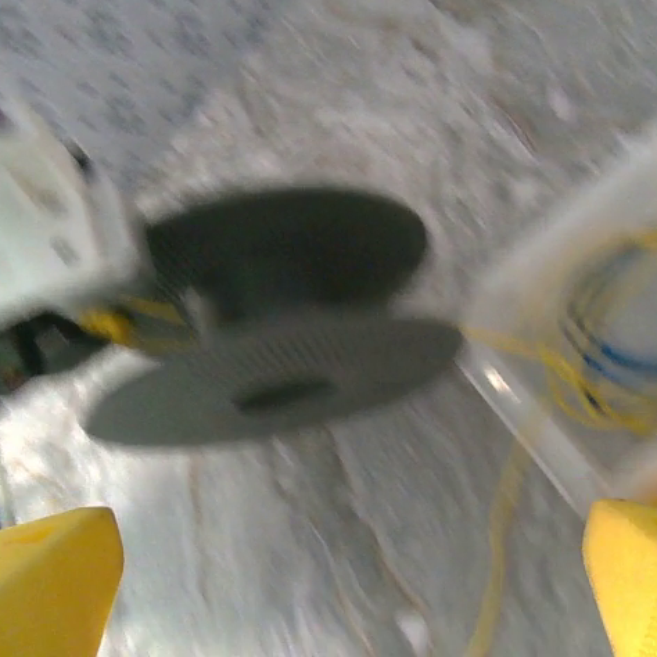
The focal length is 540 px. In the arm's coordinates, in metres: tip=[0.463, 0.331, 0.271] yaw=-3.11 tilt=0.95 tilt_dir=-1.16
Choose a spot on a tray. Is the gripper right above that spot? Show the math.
Tray: at (567, 241)
Going straight down, the gripper lands at: (560, 547)
Offset right in the image ≈ 0.037 m
Offset up in the image ≈ 0.142 m
Image right, in the arm's axes = (cos(yaw), sin(yaw)) = (cos(-3.11), sin(-3.11)) = (-1.000, -0.032)
Image up, in the arm's axes = (-sin(yaw), cos(yaw)) = (0.032, -1.000)
Move = offset right · image right + offset up · image up = 0.037 · (-1.000, -0.032) + 0.142 · (0.032, -1.000) = (-0.032, -0.143) m
Target = tip + move = (0.463, 0.331) + (-0.032, -0.143) = (0.431, 0.188) m
Distance to move = √((-0.032)² + (-0.143)²) = 0.147 m
Lined up (within 0.02 m)? 0.147 ≥ 0.02, so no
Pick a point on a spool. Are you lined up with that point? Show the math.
Spool: at (276, 366)
Going straight down, the gripper lands at: (560, 547)
Offset right in the image ≈ -0.081 m
Offset up in the image ≈ 0.072 m
Image right, in the arm's axes = (cos(yaw), sin(yaw)) = (cos(-3.11), sin(-3.11)) = (-1.000, -0.032)
Image up, in the arm's axes = (-sin(yaw), cos(yaw)) = (0.032, -1.000)
Move = offset right · image right + offset up · image up = -0.081 · (-1.000, -0.032) + 0.072 · (0.032, -1.000) = (0.083, -0.069) m
Target = tip + move = (0.463, 0.331) + (0.083, -0.069) = (0.546, 0.262) m
Distance to move = √(0.083² + (-0.069)²) = 0.108 m
Lined up (within 0.02 m)? 0.108 ≥ 0.02, so no
